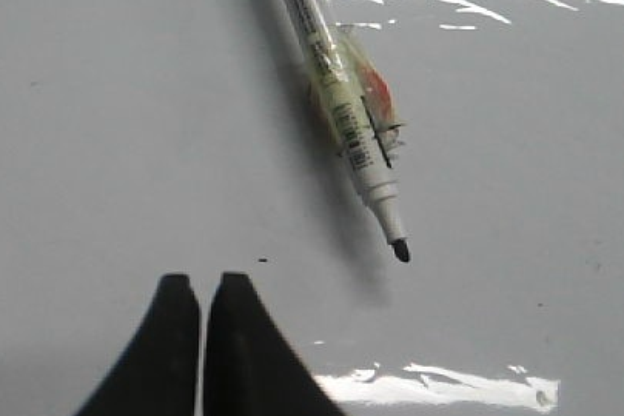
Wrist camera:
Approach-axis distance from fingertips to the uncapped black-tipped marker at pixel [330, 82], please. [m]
0.157 m
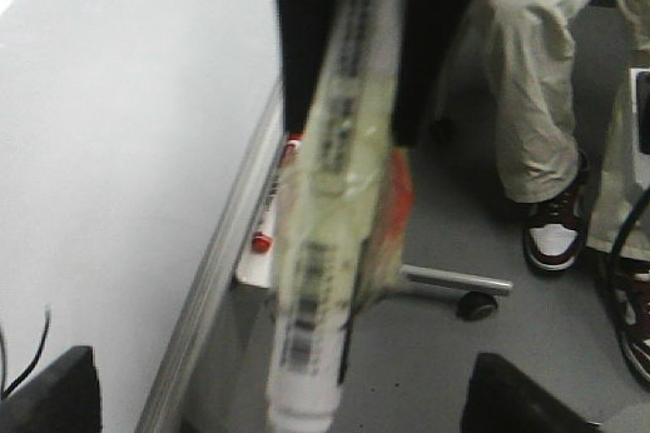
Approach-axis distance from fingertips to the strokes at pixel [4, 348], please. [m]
0.119 m
